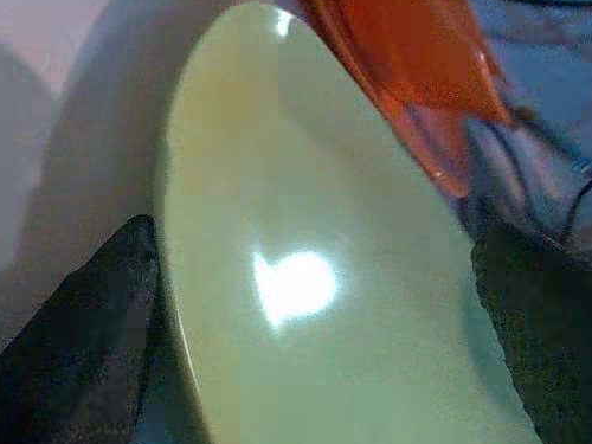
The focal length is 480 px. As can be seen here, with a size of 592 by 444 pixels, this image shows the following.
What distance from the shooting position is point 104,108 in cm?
11.5

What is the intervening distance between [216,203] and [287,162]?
0.164 ft

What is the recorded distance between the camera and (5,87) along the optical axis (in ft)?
0.32

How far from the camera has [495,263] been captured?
0.315ft

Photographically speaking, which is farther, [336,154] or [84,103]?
[336,154]

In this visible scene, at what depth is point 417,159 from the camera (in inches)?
9.51

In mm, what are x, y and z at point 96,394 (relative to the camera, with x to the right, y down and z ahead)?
(-27, 23, 63)

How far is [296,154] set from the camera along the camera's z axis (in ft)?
0.57

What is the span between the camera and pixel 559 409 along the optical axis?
0.08 meters

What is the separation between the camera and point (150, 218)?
0.09 meters

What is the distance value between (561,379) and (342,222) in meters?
0.12

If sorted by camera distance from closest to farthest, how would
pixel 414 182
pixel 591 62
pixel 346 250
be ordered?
pixel 346 250, pixel 414 182, pixel 591 62

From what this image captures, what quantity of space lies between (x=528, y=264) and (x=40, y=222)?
0.302 ft

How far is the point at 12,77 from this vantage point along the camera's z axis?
0.325 feet

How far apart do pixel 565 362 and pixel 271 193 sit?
0.10m

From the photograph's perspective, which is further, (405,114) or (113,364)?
(405,114)

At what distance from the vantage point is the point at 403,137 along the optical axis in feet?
0.77

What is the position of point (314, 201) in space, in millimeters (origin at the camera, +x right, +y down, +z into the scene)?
(6, -7, 174)

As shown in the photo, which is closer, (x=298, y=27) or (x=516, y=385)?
(x=516, y=385)

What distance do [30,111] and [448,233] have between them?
202mm

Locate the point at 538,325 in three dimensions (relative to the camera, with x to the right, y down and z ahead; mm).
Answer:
(40, 17, 81)

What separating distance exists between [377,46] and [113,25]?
0.17m

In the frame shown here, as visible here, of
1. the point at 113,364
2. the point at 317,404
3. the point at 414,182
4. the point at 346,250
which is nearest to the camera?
the point at 113,364
